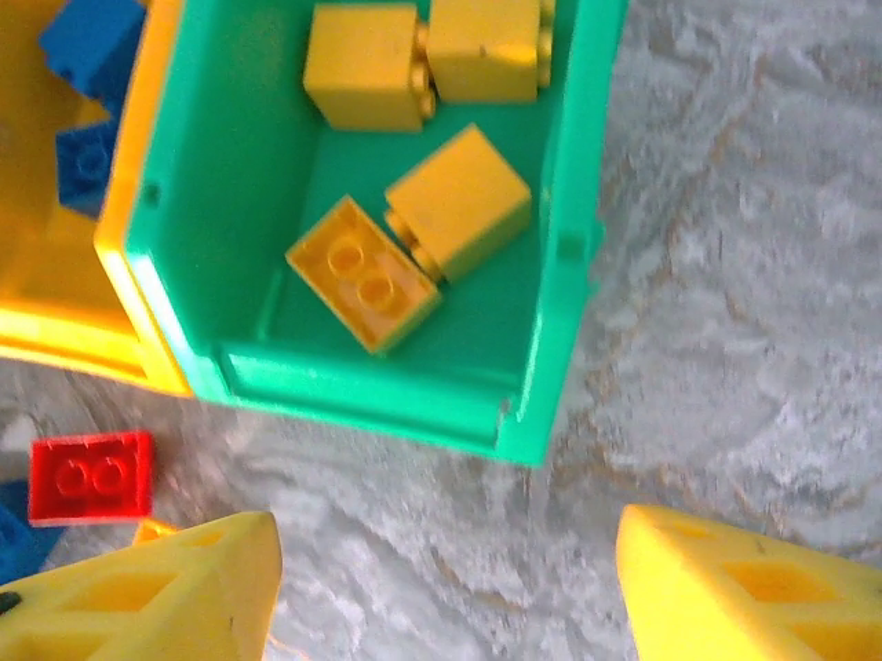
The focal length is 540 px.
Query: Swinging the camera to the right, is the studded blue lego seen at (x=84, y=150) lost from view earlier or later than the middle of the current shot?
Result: earlier
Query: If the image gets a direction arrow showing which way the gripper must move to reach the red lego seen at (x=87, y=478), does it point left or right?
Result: left
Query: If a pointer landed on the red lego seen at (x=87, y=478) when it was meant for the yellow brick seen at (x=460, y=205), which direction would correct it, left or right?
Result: right
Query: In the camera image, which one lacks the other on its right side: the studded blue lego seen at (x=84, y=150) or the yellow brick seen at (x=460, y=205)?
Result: the yellow brick
